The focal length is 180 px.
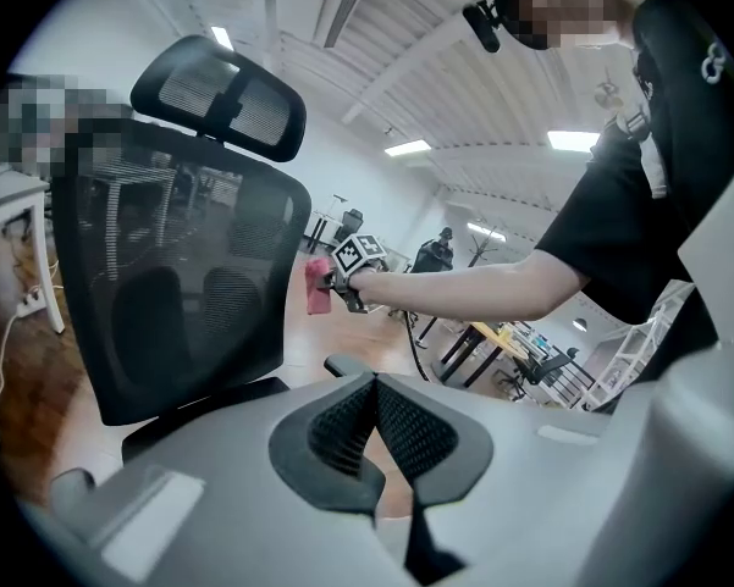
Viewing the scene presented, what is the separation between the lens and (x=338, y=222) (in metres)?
3.41

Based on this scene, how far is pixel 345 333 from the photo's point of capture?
1.73 meters

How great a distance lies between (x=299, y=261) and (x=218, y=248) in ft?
8.39

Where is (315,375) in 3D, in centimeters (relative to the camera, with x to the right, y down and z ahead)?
(-34.1, 54.4, 115.6)

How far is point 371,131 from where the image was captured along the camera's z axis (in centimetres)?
299.9

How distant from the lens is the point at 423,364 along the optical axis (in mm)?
1872

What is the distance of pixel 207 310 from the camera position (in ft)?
0.91

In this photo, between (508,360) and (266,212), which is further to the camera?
(508,360)

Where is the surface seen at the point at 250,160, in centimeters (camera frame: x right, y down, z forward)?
(-22.2, -25.0, 27.1)

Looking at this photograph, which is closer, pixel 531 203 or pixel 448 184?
pixel 531 203

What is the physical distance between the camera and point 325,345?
1448 mm

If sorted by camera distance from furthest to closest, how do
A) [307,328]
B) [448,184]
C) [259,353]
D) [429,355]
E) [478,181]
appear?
[448,184] → [478,181] → [429,355] → [307,328] → [259,353]

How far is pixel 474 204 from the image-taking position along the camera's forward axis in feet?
11.90

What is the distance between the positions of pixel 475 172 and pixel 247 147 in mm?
3972

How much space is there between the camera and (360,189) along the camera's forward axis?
11.739 feet

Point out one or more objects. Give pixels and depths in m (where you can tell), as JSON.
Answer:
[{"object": "cloth", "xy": [312, 282], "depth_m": 0.465}, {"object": "backrest", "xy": [175, 284]}, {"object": "headrest", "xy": [224, 97]}]

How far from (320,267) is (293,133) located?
31.4 centimetres

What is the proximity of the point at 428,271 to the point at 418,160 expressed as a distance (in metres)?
2.65
